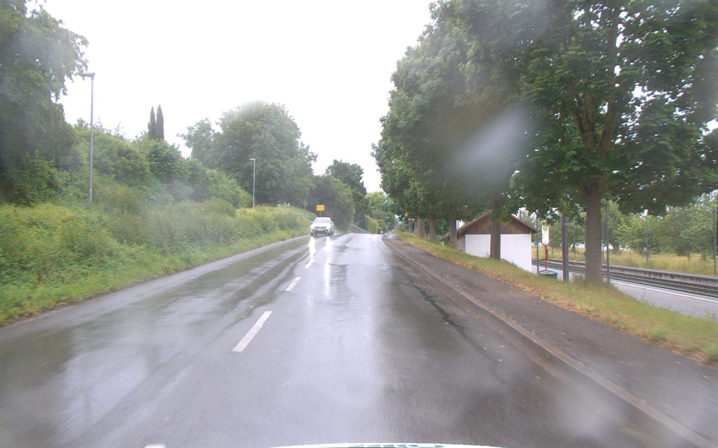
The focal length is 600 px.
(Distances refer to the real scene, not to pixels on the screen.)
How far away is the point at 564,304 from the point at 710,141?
5790mm

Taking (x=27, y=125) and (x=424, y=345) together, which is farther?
(x=27, y=125)

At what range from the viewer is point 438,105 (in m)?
21.3

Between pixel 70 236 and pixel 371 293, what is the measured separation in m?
7.16

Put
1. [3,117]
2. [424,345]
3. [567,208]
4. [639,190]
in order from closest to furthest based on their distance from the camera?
[424,345] → [639,190] → [567,208] → [3,117]

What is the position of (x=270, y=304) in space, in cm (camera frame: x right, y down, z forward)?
(-168, 143, 1080)

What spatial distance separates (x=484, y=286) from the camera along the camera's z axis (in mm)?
13592

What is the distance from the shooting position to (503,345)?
25.1ft

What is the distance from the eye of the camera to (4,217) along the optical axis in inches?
456

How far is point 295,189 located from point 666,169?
6347 cm

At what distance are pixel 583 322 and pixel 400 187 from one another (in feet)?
113

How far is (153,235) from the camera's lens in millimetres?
18766

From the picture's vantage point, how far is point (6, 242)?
1111cm

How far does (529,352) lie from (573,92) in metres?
8.69

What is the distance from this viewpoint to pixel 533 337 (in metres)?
7.72

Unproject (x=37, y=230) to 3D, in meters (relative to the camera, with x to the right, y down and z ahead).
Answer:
(-7.12, 0.21, 13.12)

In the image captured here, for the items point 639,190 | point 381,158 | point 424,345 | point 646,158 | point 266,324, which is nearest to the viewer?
point 424,345

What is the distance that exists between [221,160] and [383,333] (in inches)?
2585

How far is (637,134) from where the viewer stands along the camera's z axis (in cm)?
1235

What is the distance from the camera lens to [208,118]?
7535 cm

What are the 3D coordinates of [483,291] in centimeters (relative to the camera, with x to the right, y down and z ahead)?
(245, 141, 1248)

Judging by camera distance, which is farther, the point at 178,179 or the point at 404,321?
the point at 178,179
